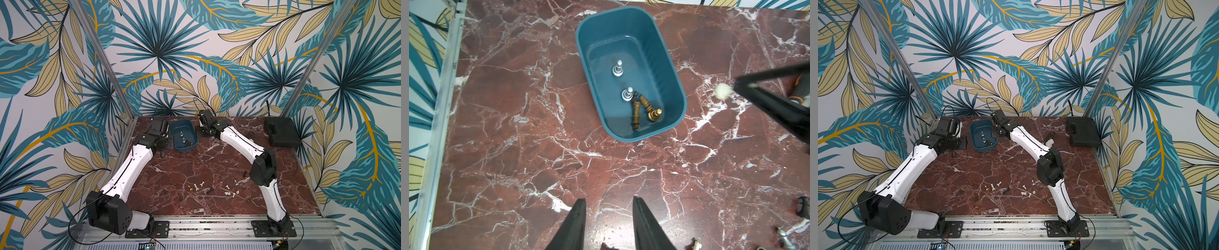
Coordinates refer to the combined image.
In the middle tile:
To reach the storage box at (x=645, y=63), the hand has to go right.
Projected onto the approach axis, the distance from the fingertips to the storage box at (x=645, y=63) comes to 0.298 metres.
